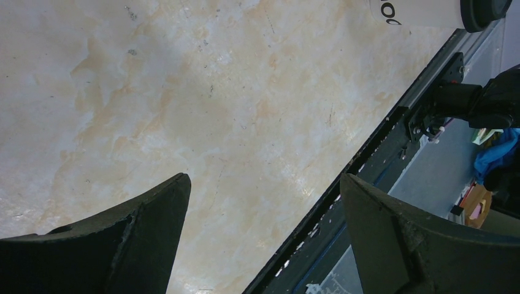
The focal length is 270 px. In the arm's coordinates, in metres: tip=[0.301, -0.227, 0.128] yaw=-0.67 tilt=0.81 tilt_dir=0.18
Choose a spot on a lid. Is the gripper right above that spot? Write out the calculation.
Lid: pixel (482, 15)
Where the gripper would land: (192, 138)
Gap right in the picture ≈ 0.248 m
Gap up in the picture ≈ 0.111 m
Picture right, in the arm's axes = (cos(yaw), sin(yaw)) = (cos(-0.67), sin(-0.67)) = (0.784, -0.621)
Picture up, in the arm's axes = (-sin(yaw), cos(yaw)) = (0.621, 0.784)
Move = gap right · picture right + gap up · picture up = 0.248 · (0.784, -0.621) + 0.111 · (0.621, 0.784) = (0.263, -0.067) m
Goal = tip + move = (0.301, -0.227) + (0.263, -0.067) = (0.564, -0.294) m
Length of the move = √(0.263² + (-0.067)²) = 0.271 m
Lined up (within 0.02 m)? 0.271 ≥ 0.02, so no
